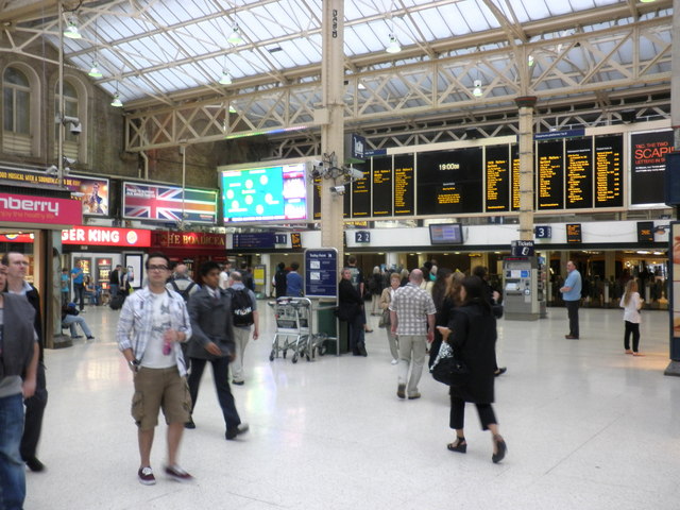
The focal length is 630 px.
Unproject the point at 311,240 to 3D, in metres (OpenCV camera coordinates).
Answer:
(-1.15, -0.58, 25.67)

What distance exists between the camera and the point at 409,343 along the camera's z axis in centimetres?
706

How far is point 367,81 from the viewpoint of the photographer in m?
21.7

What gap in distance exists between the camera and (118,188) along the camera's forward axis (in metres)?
25.1

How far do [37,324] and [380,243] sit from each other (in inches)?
782

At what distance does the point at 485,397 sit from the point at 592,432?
5.00 feet

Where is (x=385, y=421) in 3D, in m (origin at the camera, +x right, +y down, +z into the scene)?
(0.43, 1.59, 6.01)

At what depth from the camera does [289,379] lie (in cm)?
818

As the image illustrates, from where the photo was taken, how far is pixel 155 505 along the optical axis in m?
3.84

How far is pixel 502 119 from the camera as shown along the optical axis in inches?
982

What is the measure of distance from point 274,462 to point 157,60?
20.4 meters

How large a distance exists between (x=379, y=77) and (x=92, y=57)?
10.8 m

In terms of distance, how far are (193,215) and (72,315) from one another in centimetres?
1561

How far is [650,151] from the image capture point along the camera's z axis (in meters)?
18.1

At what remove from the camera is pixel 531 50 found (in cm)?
1645

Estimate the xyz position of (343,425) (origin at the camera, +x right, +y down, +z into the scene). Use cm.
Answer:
(3, 158, 584)

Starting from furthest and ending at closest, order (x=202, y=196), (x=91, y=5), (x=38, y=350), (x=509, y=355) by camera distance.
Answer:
(x=202, y=196) → (x=91, y=5) → (x=509, y=355) → (x=38, y=350)

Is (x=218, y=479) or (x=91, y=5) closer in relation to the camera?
(x=218, y=479)

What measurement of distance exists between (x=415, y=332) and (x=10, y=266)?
4185 millimetres

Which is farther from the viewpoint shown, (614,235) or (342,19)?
(614,235)

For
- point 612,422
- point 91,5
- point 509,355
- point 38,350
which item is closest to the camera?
point 38,350

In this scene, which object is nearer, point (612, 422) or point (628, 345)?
point (612, 422)

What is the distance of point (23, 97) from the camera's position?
22859 millimetres
